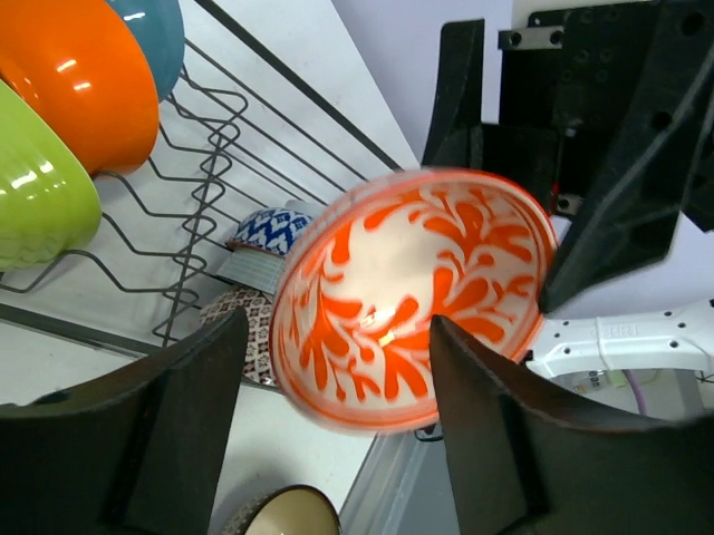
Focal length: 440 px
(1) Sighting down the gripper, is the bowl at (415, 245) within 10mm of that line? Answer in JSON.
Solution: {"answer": false}
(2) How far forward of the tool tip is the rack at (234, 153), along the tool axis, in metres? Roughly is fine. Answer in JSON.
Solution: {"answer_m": 0.29}
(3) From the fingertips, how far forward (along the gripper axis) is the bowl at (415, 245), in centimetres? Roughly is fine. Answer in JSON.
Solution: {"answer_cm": 3}
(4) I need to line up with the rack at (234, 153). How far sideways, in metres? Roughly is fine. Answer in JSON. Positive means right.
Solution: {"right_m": -0.12}
